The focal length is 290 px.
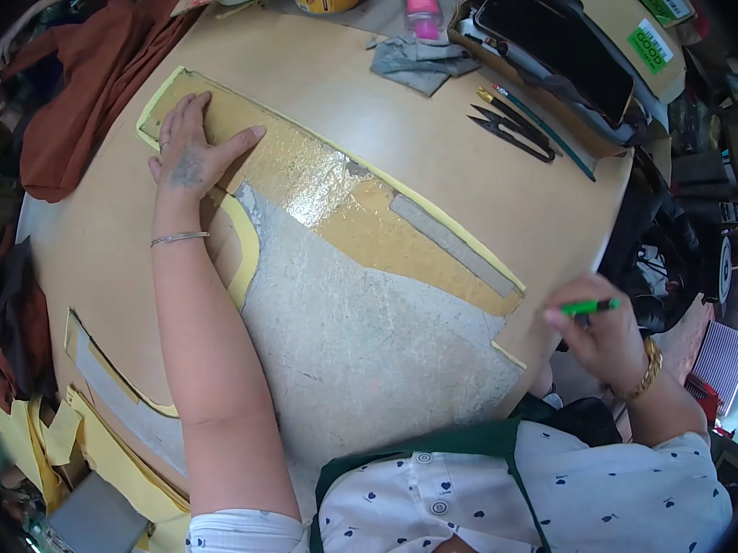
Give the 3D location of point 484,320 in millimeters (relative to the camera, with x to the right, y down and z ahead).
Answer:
(108, 40, 249)

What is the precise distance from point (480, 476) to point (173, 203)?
0.315 m

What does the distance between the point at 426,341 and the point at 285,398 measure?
149mm

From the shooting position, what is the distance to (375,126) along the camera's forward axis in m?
0.239

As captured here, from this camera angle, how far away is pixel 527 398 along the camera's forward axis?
345 millimetres

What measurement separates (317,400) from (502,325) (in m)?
0.194

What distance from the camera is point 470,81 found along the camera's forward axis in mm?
231

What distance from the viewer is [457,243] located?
0.796 ft

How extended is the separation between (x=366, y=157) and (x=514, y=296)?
0.624 ft

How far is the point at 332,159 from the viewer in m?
0.235

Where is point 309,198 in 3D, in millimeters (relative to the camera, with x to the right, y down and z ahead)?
(-52, -68, 239)

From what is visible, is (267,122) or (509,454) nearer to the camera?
(509,454)

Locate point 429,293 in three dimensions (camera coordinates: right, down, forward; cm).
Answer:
(5.3, 1.5, 24.7)

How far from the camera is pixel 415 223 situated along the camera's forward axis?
0.789ft

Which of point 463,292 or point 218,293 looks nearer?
point 218,293

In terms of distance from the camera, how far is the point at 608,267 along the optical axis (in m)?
0.254

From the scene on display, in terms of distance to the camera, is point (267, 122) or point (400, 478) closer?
point (400, 478)

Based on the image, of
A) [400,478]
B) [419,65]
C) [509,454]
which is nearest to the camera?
[509,454]

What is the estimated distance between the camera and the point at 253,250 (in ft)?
0.788

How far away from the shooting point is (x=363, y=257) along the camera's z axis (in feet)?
0.803

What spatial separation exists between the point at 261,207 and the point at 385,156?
0.398ft

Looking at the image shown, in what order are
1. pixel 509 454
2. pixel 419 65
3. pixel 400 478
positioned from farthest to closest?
1. pixel 419 65
2. pixel 400 478
3. pixel 509 454

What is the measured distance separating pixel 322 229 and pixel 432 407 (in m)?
0.200
